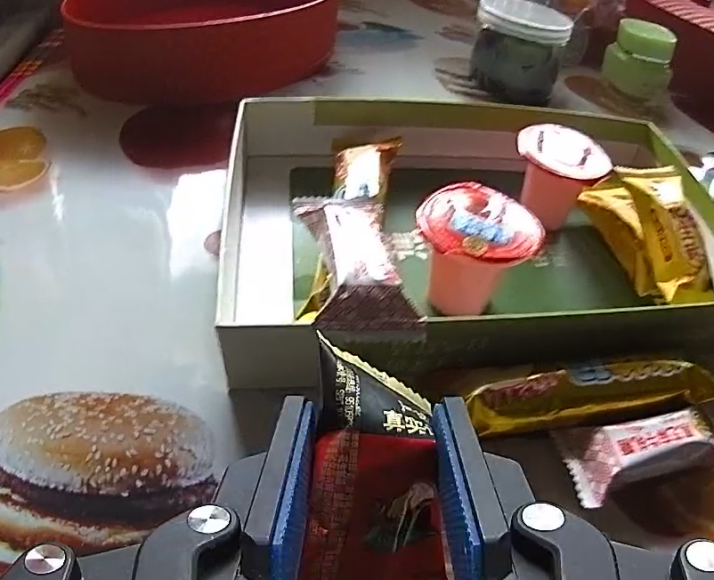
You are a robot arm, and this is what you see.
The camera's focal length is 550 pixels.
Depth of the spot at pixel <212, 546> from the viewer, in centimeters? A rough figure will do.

8 centimeters

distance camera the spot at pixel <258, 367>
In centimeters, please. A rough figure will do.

18 centimeters

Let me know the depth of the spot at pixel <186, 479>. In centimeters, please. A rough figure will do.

17 centimeters

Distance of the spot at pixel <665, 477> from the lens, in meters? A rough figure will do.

0.18 meters

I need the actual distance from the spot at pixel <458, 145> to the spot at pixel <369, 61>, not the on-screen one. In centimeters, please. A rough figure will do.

14 centimeters

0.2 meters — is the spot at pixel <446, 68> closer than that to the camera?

no

